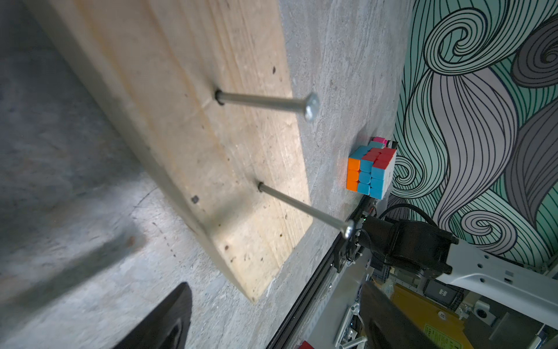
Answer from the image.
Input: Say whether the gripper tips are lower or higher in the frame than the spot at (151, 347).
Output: higher
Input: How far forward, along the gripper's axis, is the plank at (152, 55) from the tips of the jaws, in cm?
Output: 0.6cm
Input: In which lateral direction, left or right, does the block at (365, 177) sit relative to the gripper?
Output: right
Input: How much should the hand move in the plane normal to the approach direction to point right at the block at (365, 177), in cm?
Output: 13.7cm to the right and 4.5cm down
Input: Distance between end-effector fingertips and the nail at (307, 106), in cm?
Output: 8.2cm
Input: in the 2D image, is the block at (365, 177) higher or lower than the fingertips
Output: higher
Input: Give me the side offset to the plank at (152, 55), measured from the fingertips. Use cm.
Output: 3.7cm to the left
